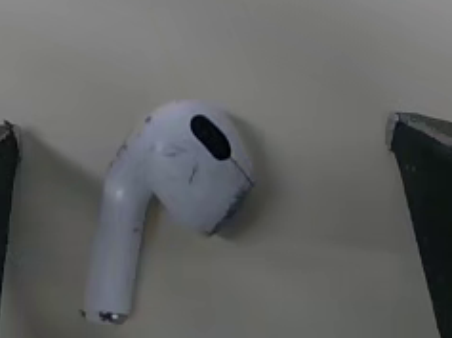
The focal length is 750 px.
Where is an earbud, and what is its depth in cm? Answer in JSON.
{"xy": [172, 182], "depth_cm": 10.2}
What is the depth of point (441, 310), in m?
0.09
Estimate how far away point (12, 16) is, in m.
0.12
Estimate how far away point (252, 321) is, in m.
0.10
